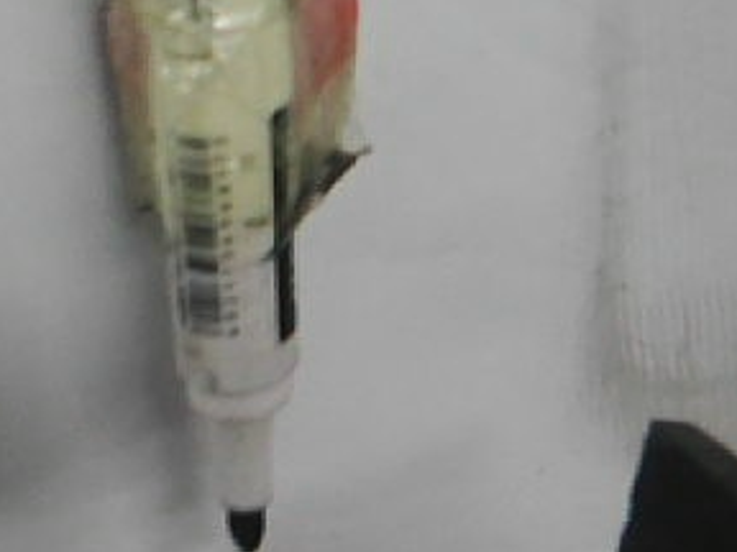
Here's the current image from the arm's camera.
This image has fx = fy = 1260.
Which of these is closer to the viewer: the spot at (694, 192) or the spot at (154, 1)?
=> the spot at (154, 1)
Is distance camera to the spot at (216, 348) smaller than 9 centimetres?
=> no
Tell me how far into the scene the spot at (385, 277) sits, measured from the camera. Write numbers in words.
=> seventeen centimetres
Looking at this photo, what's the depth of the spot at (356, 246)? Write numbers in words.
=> seventeen centimetres
